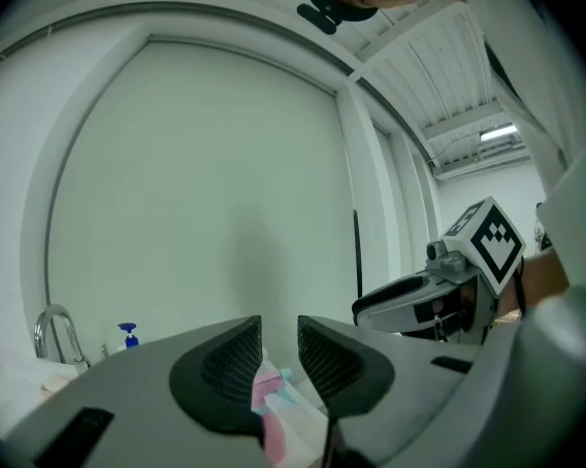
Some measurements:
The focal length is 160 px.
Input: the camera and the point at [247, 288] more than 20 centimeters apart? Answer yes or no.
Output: Yes.
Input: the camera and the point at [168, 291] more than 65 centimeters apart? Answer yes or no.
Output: No.
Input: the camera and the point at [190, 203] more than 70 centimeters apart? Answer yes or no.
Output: No.
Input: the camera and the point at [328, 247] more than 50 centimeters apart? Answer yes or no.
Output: Yes.
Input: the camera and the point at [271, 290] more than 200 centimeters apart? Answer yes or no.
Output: No.
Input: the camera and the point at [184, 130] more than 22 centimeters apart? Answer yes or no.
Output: Yes.
